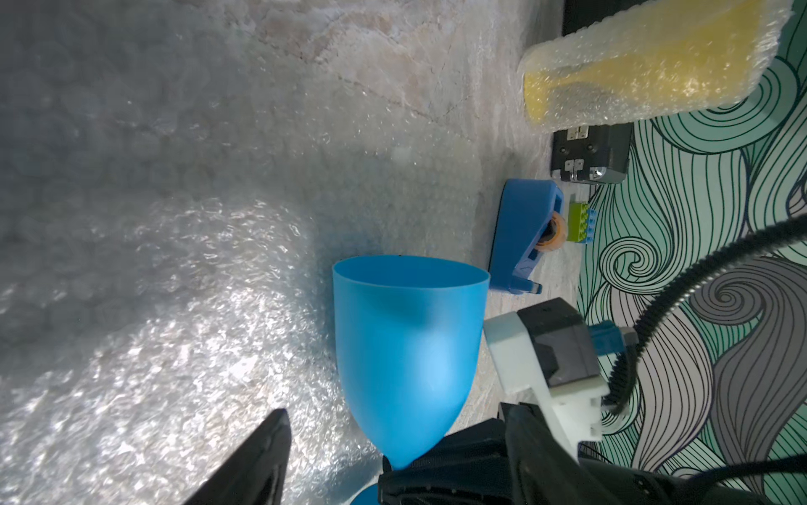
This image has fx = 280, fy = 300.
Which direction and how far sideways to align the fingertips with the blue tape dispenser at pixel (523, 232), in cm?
Right: 12.6 cm.
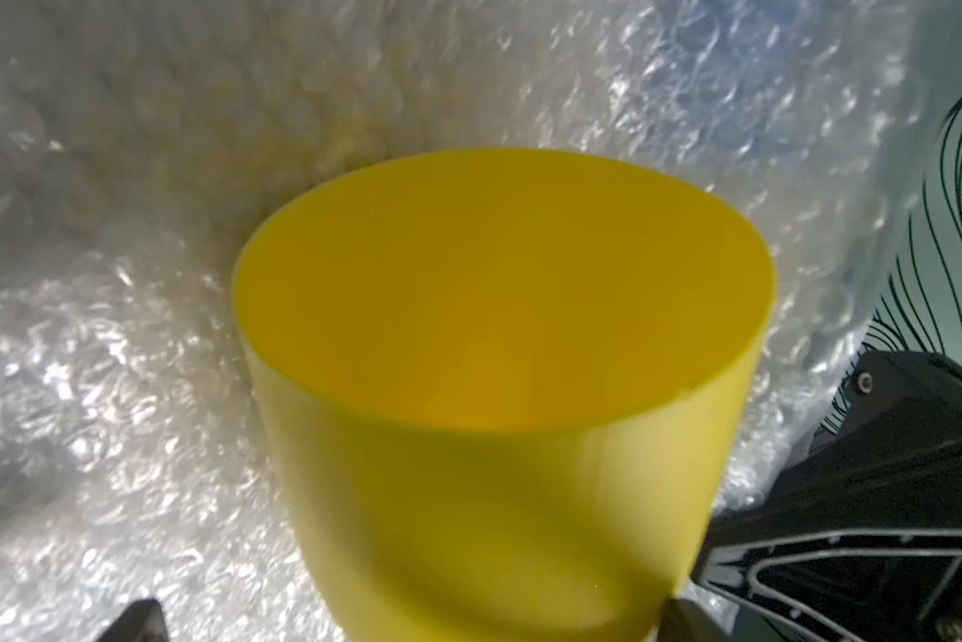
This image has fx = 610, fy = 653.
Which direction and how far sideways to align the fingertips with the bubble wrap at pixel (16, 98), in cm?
Left: 5.4 cm.
